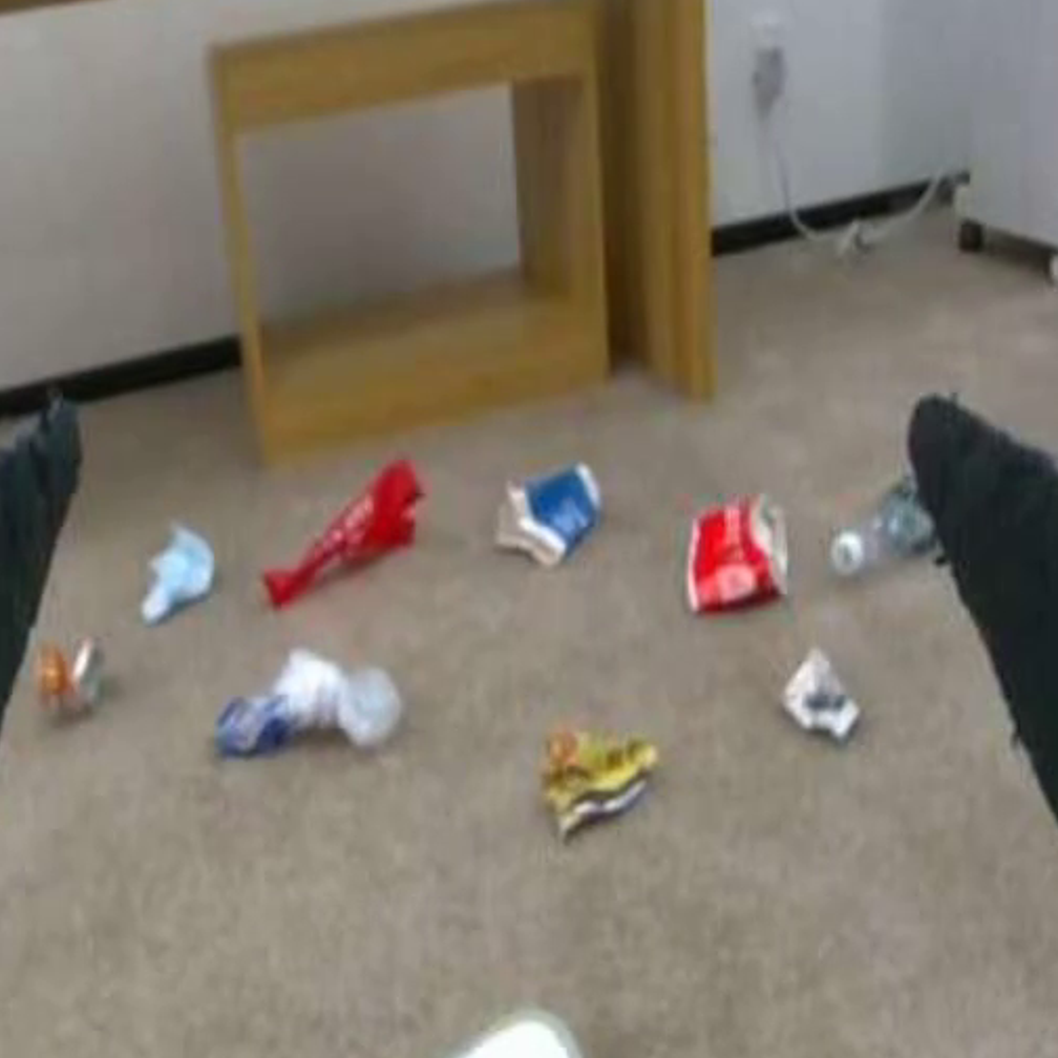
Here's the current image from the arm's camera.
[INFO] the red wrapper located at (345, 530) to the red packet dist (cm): 45.5
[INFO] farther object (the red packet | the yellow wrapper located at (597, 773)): red packet
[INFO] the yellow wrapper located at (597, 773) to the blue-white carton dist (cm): 40.4
